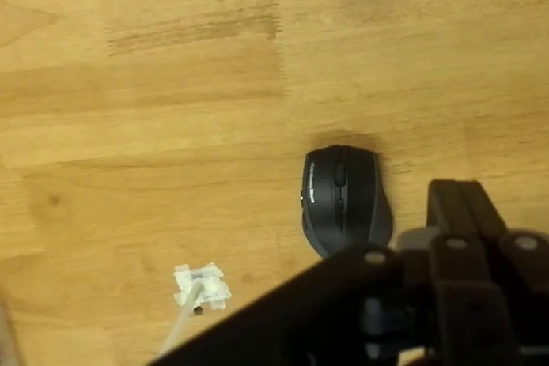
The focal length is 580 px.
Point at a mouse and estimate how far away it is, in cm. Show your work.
Pixel: (342, 196)
Opposite edges: (302, 206), (384, 190)
Size in pixels = sqrt((384 - 302)^2 + (206 - 190)^2) = 84 px
Physical size ≈ 6.4 cm
Distance from the camera = focal length * physical size / size in pixels = 580 * 6.4 / 84 = 44.2 cm
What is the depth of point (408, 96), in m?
0.441
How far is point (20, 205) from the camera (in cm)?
48.9
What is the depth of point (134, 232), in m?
0.487
